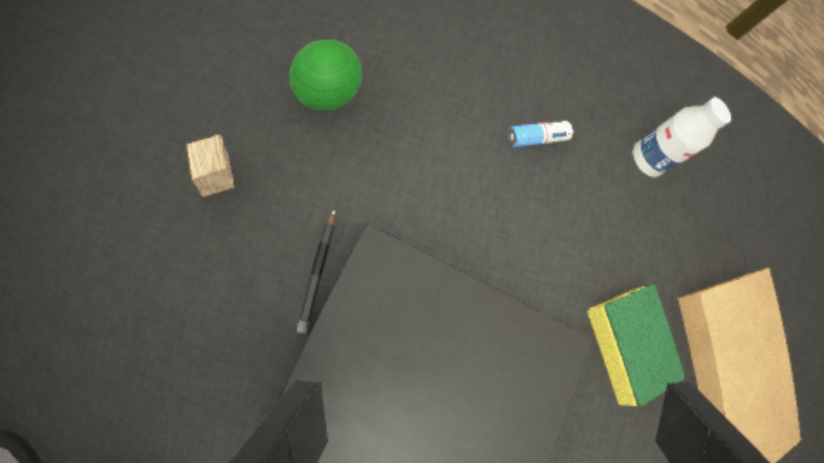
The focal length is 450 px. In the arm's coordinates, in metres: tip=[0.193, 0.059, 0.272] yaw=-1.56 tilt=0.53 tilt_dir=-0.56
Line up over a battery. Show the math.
Battery: at (539, 133)
Where the gripper would land: (389, 390)
Gap right in the picture ≈ 0.141 m
Gap up in the picture ≈ 0.249 m
Picture right, in the arm's axes = (cos(yaw), sin(yaw)) = (cos(-1.56), sin(-1.56)) = (0.011, -1.000)
Picture up, in the arm's axes = (-sin(yaw), cos(yaw)) = (1.000, 0.011)
Move = gap right * picture right + gap up * picture up = 0.141 * (0.011, -1.000) + 0.249 * (1.000, 0.011) = (0.251, -0.138) m
Goal = tip + move = (0.193, 0.059) + (0.251, -0.138) = (0.444, -0.079) m
Distance to move = sqrt(0.251^2 + (-0.138)^2) = 0.286 m
Lined up before moving (within 0.02 m)? 0.286 >= 0.02, so no
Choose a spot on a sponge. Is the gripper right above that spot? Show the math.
Sponge: at (636, 346)
Where the gripper would land: (389, 390)
Gap right in the picture ≈ 0.227 m
Gap up in the picture ≈ 0.038 m
Picture right, in the arm's axes = (cos(yaw), sin(yaw)) = (cos(-1.56), sin(-1.56)) = (0.011, -1.000)
Picture up, in the arm's axes = (-sin(yaw), cos(yaw)) = (1.000, 0.011)
Move = gap right * picture right + gap up * picture up = 0.227 * (0.011, -1.000) + 0.038 * (1.000, 0.011) = (0.040, -0.227) m
Goal = tip + move = (0.193, 0.059) + (0.040, -0.227) = (0.233, -0.168) m
Distance to move = sqrt(0.040^2 + (-0.227)^2) = 0.230 m
Lined up (within 0.02 m)? 0.230 >= 0.02, so no
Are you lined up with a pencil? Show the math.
Pencil: at (316, 275)
Where the gripper would land: (389, 390)
Gap right in the picture ≈ -0.061 m
Gap up in the picture ≈ 0.090 m
Picture right, in the arm's axes = (cos(yaw), sin(yaw)) = (cos(-1.56), sin(-1.56)) = (0.011, -1.000)
Picture up, in the arm's axes = (-sin(yaw), cos(yaw)) = (1.000, 0.011)
Move = gap right * picture right + gap up * picture up = -0.061 * (0.011, -1.000) + 0.090 * (1.000, 0.011) = (0.089, 0.062) m
Goal = tip + move = (0.193, 0.059) + (0.089, 0.062) = (0.282, 0.121) m
Distance to move = sqrt(0.089^2 + 0.062^2) = 0.108 m
Lined up (within 0.02 m)? 0.108 >= 0.02, so no
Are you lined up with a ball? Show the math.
Ball: at (325, 75)
Where the gripper would land: (389, 390)
Gap right in the picture ≈ -0.073 m
Gap up in the picture ≈ 0.249 m
Picture right, in the arm's axes = (cos(yaw), sin(yaw)) = (cos(-1.56), sin(-1.56)) = (0.011, -1.000)
Picture up, in the arm's axes = (-sin(yaw), cos(yaw)) = (1.000, 0.011)
Move = gap right * picture right + gap up * picture up = -0.073 * (0.011, -1.000) + 0.249 * (1.000, 0.011) = (0.248, 0.076) m
Goal = tip + move = (0.193, 0.059) + (0.248, 0.076) = (0.441, 0.135) m
Distance to move = sqrt(0.248^2 + 0.076^2) = 0.259 m
Lined up (within 0.02 m)? 0.259 >= 0.02, so no
